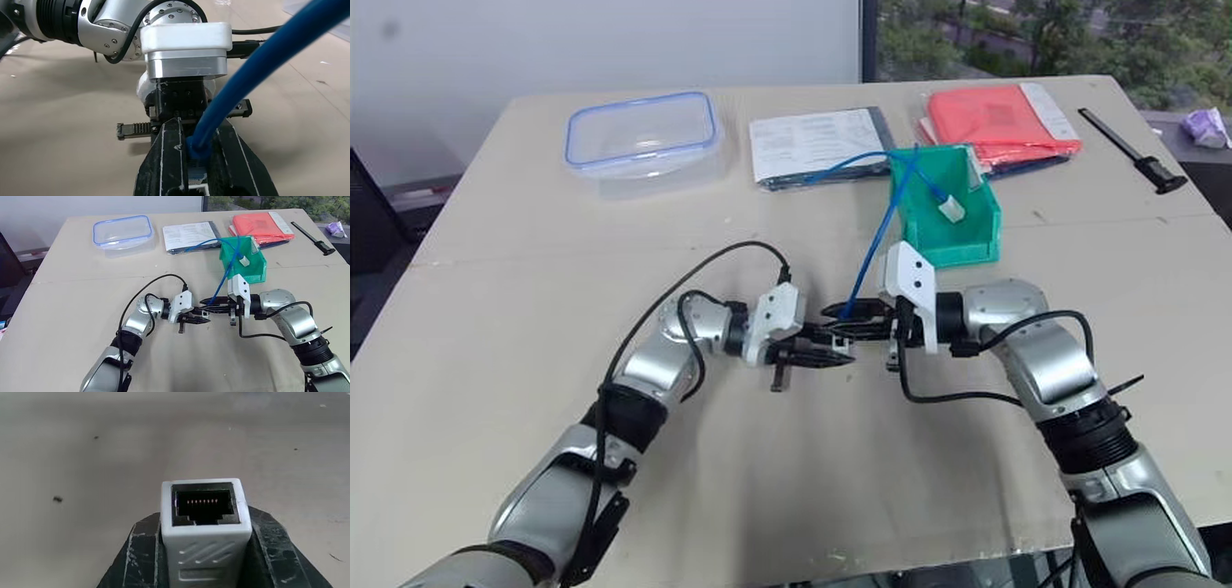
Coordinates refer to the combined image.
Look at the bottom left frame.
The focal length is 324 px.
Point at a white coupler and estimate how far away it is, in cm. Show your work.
Pixel: (204, 538)
Endpoints: (163, 542), (248, 539)
Size in the image = √((248 − 163)² + (542 − 539)²) = 85 px
Actual size ≈ 2.0 cm
Distance from the camera = focal length × actual size / size in the image = 324 × 2.0 / 85 = 7.6 cm
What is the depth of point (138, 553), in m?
0.073
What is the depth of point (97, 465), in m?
0.132
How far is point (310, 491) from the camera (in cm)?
12.0
